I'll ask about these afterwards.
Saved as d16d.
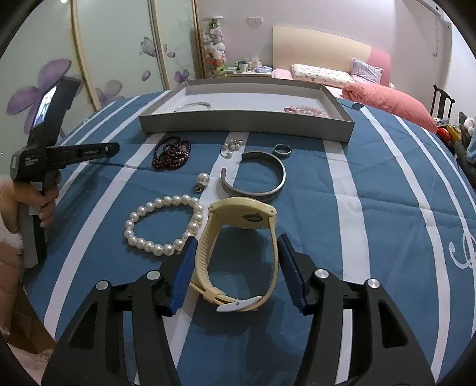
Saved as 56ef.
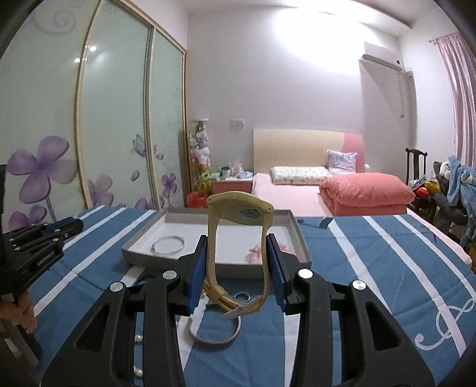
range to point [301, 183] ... 1753 millimetres
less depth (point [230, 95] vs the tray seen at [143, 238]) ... The tray seen at [143, 238]
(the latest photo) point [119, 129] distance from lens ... 1099 millimetres
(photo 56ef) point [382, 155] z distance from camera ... 1950 millimetres
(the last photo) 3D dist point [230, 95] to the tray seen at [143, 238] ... 2159 millimetres
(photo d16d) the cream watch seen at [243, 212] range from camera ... 117 millimetres
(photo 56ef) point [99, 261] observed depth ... 274 millimetres
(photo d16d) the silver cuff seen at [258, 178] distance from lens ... 182 millimetres
